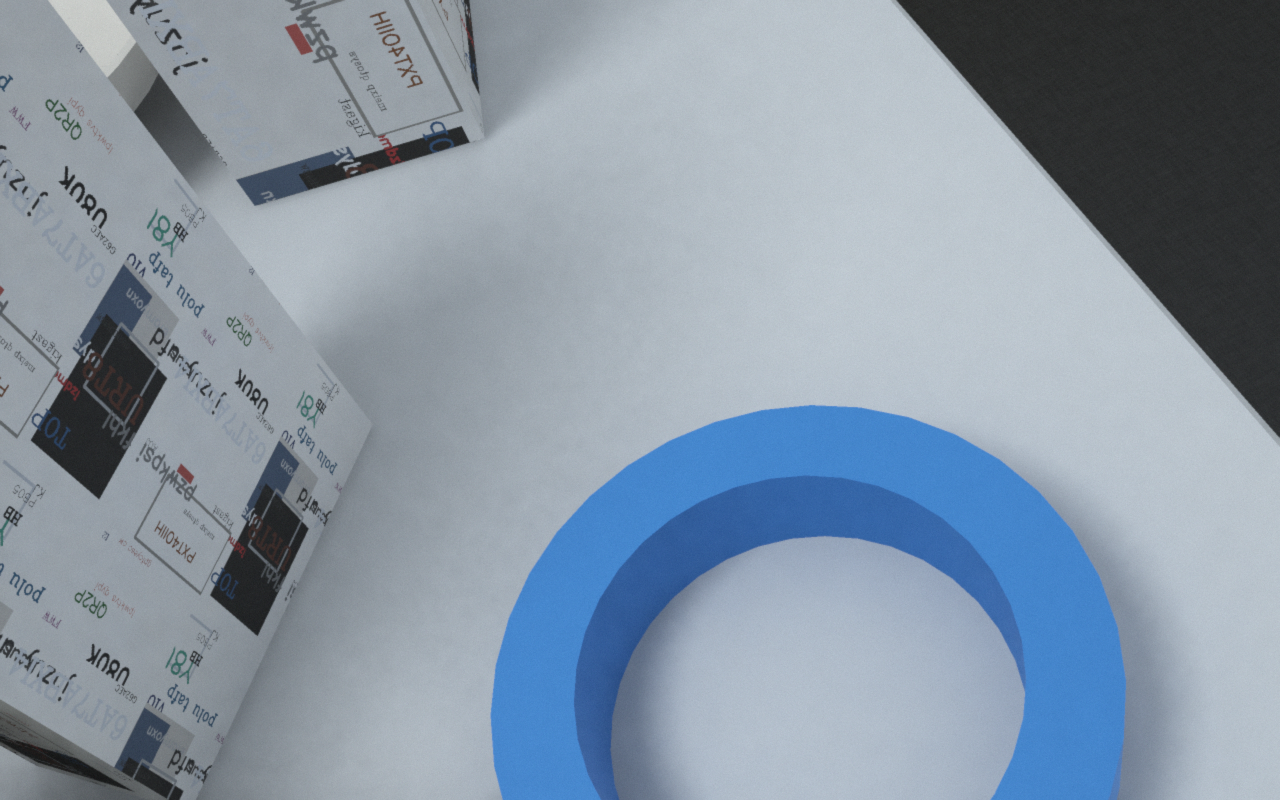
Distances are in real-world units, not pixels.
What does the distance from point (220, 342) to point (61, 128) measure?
0.055 meters

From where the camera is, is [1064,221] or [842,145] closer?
[1064,221]

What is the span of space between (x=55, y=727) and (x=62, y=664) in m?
0.011

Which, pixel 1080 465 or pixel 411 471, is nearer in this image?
pixel 1080 465

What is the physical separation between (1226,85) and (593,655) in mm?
1126

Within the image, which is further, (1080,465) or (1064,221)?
(1064,221)

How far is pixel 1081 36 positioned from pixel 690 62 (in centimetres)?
102.9

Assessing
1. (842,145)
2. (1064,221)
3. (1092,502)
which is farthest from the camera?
(842,145)

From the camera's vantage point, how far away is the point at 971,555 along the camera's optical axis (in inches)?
9.65

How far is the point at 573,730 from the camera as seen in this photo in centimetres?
24.1

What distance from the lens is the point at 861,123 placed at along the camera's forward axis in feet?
1.089

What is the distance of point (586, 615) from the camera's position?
9.92 inches

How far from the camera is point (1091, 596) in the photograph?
0.230 m

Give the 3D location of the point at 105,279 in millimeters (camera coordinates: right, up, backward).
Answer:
(-90, 20, -237)

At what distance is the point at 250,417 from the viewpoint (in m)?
0.277

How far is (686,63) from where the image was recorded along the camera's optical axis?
1.174 feet

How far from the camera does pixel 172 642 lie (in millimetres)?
265

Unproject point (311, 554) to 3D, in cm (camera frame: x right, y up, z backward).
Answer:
(-7.1, -3.3, -30.3)

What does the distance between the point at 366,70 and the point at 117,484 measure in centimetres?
13.4

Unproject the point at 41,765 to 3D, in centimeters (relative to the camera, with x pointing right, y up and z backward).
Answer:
(-12.2, -7.5, -28.8)

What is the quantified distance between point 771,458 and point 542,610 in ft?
0.165

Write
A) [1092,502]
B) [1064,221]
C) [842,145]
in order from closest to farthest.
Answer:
1. [1092,502]
2. [1064,221]
3. [842,145]

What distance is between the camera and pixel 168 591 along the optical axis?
262 millimetres
